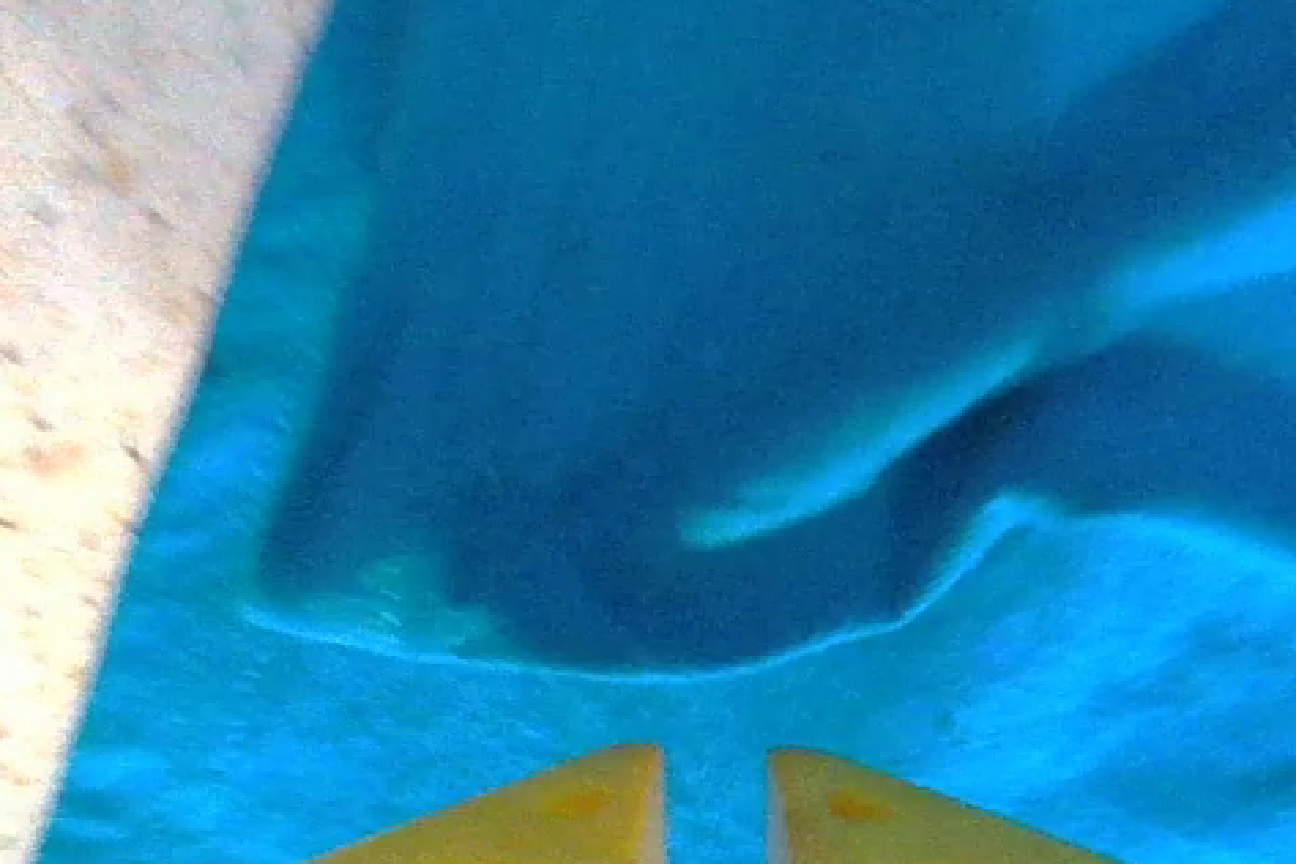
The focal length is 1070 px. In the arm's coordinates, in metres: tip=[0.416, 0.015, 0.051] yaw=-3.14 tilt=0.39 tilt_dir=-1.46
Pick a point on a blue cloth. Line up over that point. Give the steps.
Blue cloth: pixel (900, 272)
Going straight down, the gripper lands at: (724, 690)
Error right in the image ~ 0.020 m
Error up in the image ~ 0.047 m
Image right, in the arm's axes = (cos(yaw), sin(yaw)) = (cos(-3.14), sin(-3.14)) = (-1.000, -0.002)
Image up, in the arm's axes = (-sin(yaw), cos(yaw)) = (0.002, -1.000)
Move = error right * image right + error up * image up = 0.020 * (-1.000, -0.002) + 0.047 * (0.002, -1.000) = (-0.020, -0.047) m
Target = tip + move = (0.416, 0.015) + (-0.020, -0.047) = (0.396, -0.032) m
Distance to move = sqrt((-0.020)**2 + (-0.047)**2) = 0.051 m
Lined up already (within 0.02 m)? 0.051 >= 0.02, so no
